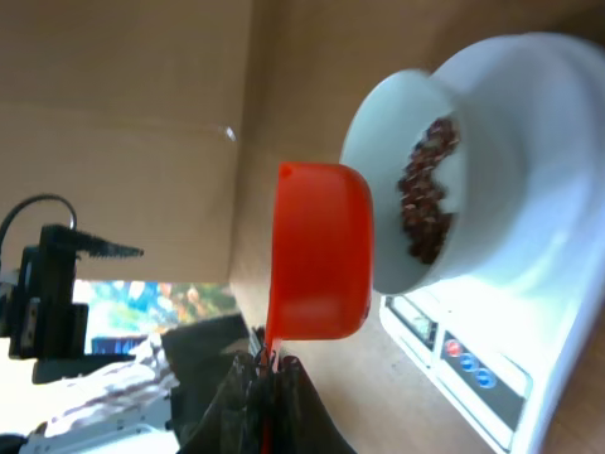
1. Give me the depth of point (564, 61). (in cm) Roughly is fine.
19cm from the camera.
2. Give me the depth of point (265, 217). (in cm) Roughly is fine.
77cm from the camera.
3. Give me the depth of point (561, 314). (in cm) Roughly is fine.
20cm from the camera.
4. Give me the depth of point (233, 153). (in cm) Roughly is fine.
102cm from the camera.
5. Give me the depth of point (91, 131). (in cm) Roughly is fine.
91cm from the camera.
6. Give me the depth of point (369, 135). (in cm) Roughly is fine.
27cm from the camera.
